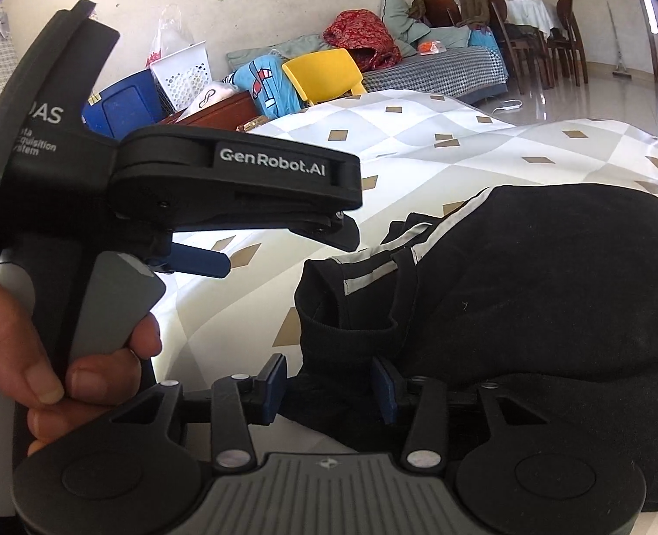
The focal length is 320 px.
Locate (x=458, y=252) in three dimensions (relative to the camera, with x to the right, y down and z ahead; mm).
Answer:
(86, -10, 203)

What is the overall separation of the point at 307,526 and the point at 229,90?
3.749 ft

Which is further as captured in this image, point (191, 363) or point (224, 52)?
point (224, 52)

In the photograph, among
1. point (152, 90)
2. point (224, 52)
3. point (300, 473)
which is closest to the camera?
point (300, 473)

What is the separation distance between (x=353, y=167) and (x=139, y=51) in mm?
1622

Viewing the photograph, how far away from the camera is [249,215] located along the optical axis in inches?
4.64

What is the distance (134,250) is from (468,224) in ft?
0.700

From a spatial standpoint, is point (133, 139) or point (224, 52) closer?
point (133, 139)

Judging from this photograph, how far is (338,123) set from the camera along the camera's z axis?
77.8cm

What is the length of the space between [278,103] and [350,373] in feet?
3.216

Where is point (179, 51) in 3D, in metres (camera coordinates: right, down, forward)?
(-0.526, -0.782, 0.878)

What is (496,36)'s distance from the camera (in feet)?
5.238

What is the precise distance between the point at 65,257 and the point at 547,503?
0.500ft

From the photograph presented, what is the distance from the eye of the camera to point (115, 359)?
0.340ft

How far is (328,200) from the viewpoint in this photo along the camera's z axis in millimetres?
109

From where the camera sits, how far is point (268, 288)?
0.302 meters

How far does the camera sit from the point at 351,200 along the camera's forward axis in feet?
0.359

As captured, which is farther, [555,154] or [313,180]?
[555,154]

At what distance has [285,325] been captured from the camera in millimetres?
250

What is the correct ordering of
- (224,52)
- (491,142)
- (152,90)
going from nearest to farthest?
(491,142) < (152,90) < (224,52)

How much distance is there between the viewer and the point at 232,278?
0.343m

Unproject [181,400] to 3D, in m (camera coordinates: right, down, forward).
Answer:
(-0.042, 0.037, 0.079)

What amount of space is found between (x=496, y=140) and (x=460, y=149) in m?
0.084
